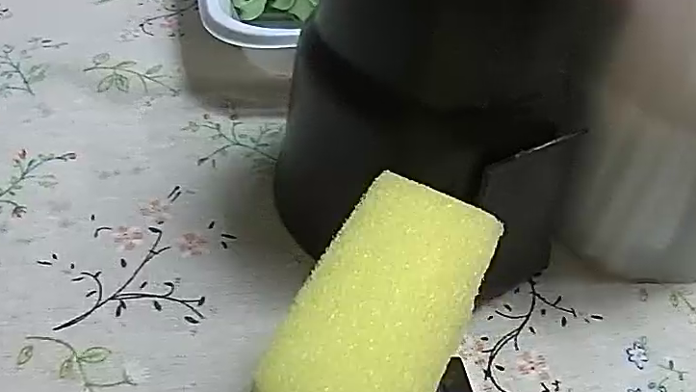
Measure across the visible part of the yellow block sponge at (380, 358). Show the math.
Physical size ≈ 2.6 cm
Edges: (285, 318), (438, 383)
Size in pixels = √((438 − 285)² + (383 − 318)²) = 166 px
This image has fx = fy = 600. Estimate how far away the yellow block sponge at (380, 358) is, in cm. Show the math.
Distance = focal length × physical size ÷ size in pixels = 600 × 2.6 ÷ 166 = 9.4 cm
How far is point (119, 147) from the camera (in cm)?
20.0
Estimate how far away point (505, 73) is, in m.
0.130
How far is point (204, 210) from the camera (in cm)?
18.7
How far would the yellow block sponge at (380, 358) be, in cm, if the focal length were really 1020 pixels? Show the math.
Distance = focal length × physical size ÷ size in pixels = 1020 × 2.6 ÷ 166 = 16.0 cm
